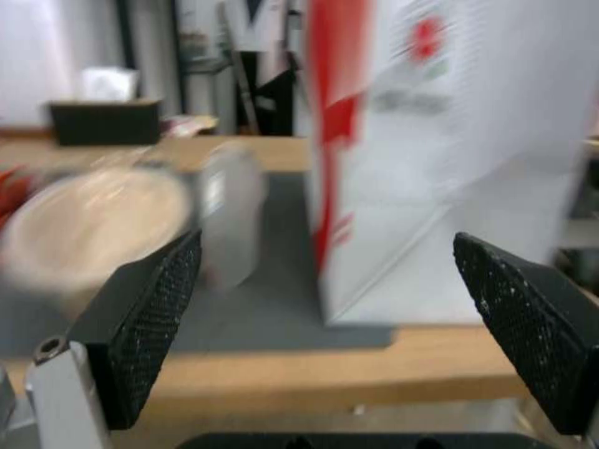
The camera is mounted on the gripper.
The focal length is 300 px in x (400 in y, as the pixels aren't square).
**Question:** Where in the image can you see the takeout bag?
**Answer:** (437, 155)

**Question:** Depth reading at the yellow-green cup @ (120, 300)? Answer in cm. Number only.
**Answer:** no yellow-green cup in view

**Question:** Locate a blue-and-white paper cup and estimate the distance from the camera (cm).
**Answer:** no blue-and-white paper cup visible

